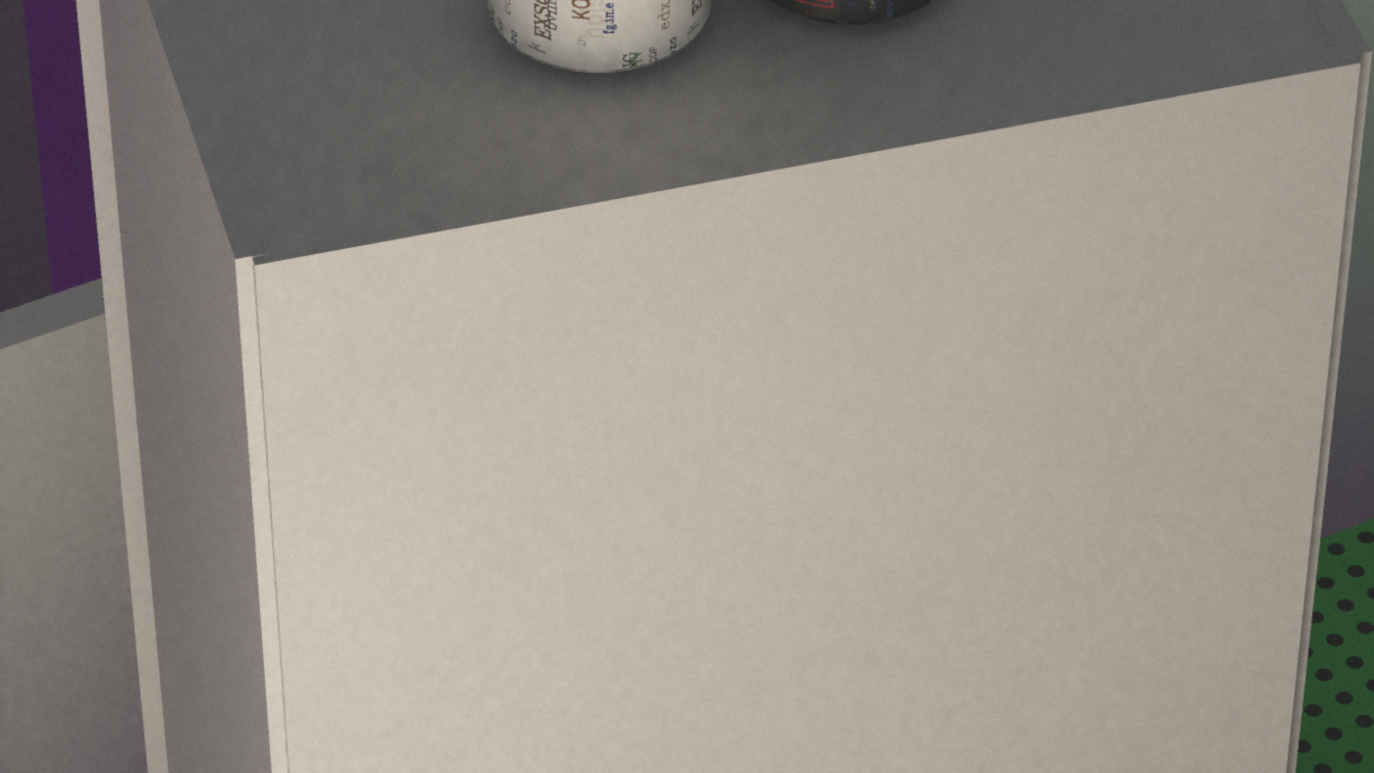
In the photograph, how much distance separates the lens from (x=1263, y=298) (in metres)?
1.708

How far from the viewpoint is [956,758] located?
180.9cm

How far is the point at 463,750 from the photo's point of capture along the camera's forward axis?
174.3cm

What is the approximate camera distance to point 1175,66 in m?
1.653

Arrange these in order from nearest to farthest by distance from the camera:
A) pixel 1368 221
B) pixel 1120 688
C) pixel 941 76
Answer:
pixel 941 76
pixel 1120 688
pixel 1368 221

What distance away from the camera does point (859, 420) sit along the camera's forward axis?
5.561ft

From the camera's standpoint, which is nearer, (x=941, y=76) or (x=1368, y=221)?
(x=941, y=76)

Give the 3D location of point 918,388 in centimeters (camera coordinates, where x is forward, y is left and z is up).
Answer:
(169.3, -6.9, -0.1)

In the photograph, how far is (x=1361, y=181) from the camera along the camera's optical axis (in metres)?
2.544

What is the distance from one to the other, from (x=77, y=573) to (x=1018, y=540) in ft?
2.134

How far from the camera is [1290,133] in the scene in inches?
65.58

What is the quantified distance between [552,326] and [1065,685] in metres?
0.256

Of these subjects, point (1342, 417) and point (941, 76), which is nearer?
point (941, 76)

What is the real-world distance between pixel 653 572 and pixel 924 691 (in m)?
0.117

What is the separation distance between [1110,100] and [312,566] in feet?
0.896

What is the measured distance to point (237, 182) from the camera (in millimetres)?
1614

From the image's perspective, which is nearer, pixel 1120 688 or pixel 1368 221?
pixel 1120 688

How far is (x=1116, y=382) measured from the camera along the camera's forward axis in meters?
1.715

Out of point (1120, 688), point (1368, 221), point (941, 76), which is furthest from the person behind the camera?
point (1368, 221)

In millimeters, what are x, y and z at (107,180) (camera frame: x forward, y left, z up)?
(1856, 191, 68)

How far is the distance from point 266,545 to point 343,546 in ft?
0.075

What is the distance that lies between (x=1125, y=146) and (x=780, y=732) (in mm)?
241

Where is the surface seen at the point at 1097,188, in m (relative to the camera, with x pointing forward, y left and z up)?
(1.659, -0.121, 0.058)
